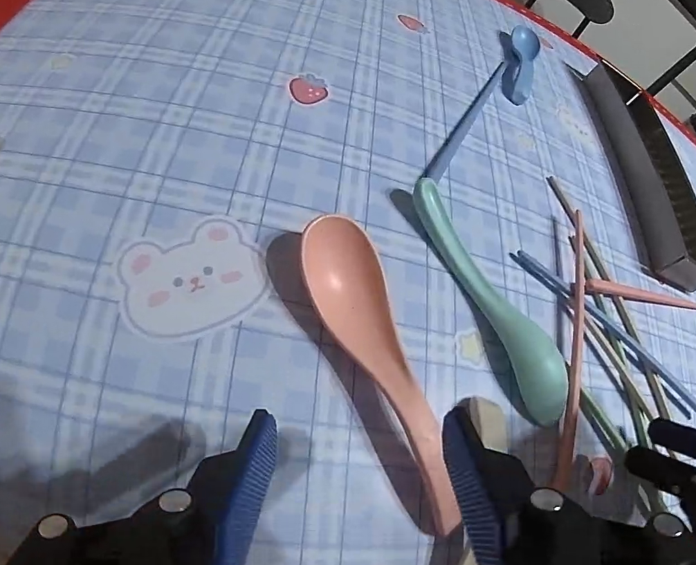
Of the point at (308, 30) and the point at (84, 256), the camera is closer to the point at (84, 256).
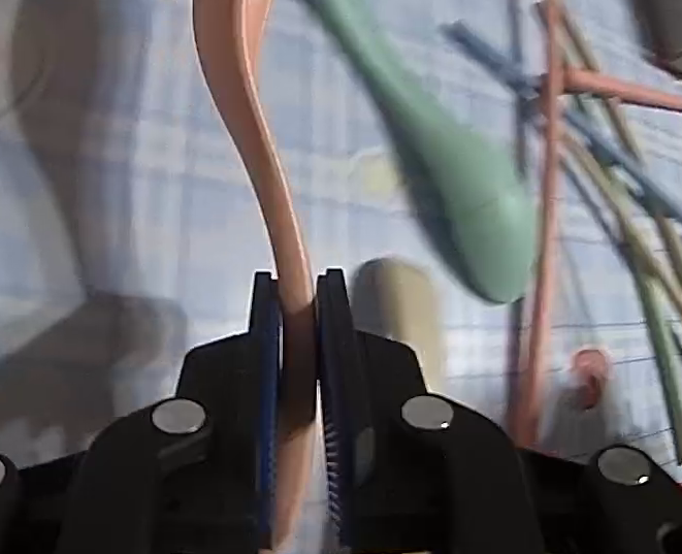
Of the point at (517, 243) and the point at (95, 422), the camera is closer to the point at (95, 422).
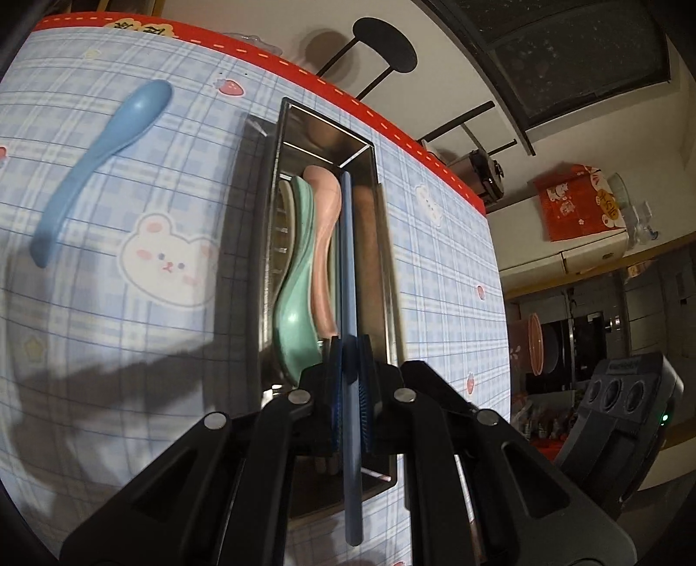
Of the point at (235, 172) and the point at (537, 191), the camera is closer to the point at (235, 172).
